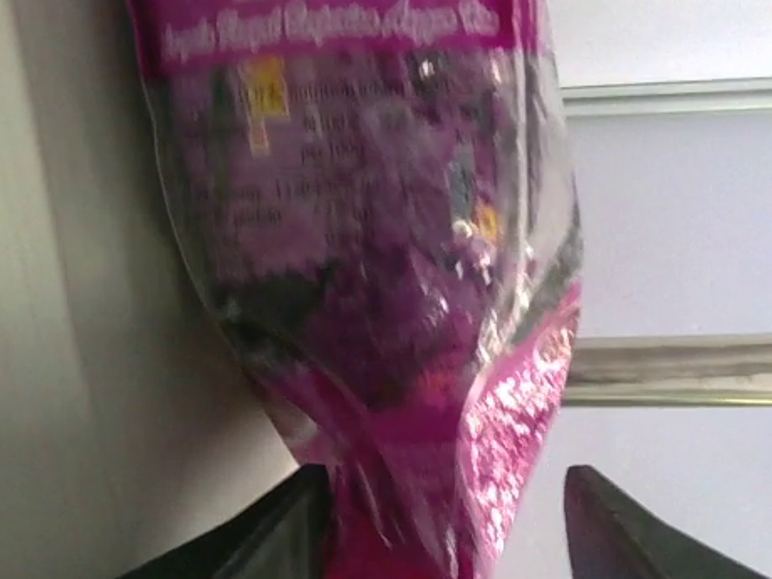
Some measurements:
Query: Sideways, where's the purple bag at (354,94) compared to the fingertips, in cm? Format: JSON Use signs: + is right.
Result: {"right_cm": -1.3}
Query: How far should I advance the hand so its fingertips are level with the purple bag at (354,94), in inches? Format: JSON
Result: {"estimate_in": 0.7}
